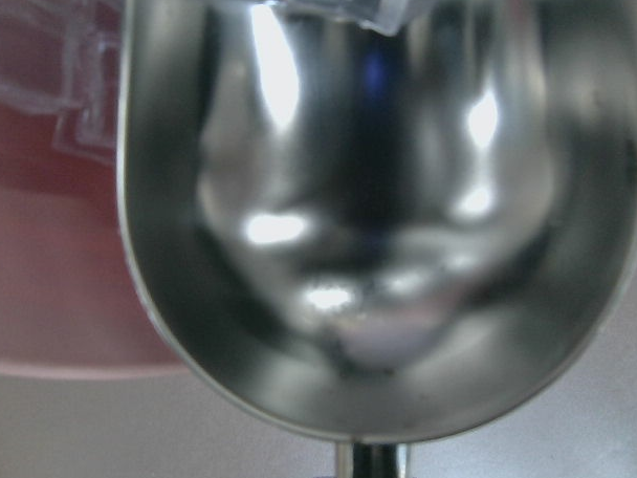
The 3D distance between the trough at (385,199) and the surface at (506,167) comes to 1 inch.
In this image, the depth of the trough at (385,199) is roughly 4 inches.
The distance from the camera to the surface at (344,471) is 4 inches.
The camera is separated from the surface at (282,118) by 4 inches.
The estimated depth of the surface at (231,366) from the camera is 4 inches.
The distance between the camera and the surface at (506,167) comes out to 4 inches.
The surface at (182,309) sits 4 inches from the camera.
The camera sees the surface at (388,173) at a depth of 4 inches.
